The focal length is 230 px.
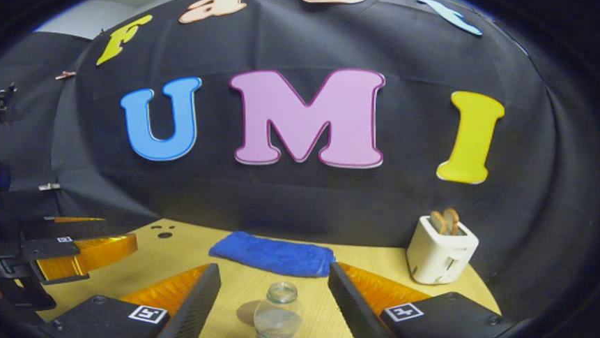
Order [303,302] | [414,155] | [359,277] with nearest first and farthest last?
[359,277]
[303,302]
[414,155]

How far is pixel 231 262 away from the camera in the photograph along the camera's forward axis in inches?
22.22

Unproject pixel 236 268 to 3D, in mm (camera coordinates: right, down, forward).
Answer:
(-170, 311, 538)

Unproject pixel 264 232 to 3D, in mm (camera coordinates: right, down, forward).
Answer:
(-113, 234, 684)

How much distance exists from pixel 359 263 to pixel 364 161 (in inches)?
12.81

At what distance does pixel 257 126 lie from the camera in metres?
0.57

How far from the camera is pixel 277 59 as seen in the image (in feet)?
1.75

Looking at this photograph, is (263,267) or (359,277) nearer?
(359,277)

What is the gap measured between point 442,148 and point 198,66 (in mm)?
739

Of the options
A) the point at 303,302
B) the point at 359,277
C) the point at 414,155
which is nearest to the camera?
the point at 359,277

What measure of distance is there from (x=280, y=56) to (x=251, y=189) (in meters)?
0.44

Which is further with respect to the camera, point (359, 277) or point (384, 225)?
point (384, 225)

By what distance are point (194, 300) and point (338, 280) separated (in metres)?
0.09

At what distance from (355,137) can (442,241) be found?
372mm

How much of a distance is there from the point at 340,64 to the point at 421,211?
52.9 cm

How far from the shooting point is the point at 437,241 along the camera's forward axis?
432mm

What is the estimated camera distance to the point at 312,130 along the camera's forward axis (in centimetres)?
56.4

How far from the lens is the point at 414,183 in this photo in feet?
1.91

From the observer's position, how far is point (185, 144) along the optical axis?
580 millimetres

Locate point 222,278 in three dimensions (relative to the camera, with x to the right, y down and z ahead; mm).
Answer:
(-198, 328, 492)

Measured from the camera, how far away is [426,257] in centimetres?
45.9

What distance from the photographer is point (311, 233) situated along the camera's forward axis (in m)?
0.67
